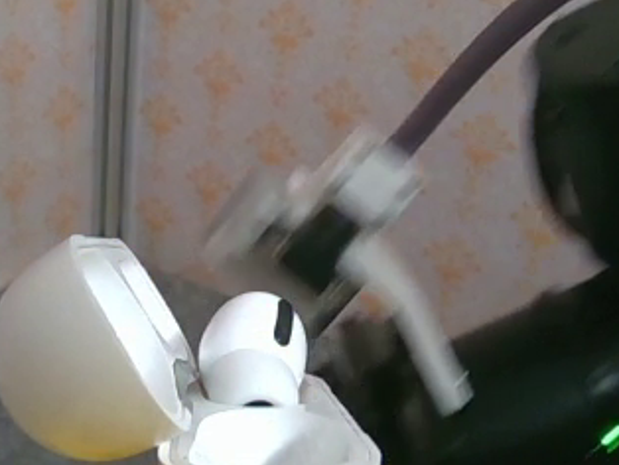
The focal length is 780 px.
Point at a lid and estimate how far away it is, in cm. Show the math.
Location: (93, 365)
Edges: (32, 265), (142, 449)
Span in pixels = √((142 − 32)² + (449 − 265)²) = 214 px
Actual span ≈ 1.9 cm
Depth = focal length × actual span / span in pixels = 780 × 1.9 / 214 = 6.9 cm
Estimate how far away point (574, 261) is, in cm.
69.1
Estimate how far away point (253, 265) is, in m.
0.196
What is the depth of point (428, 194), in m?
0.741
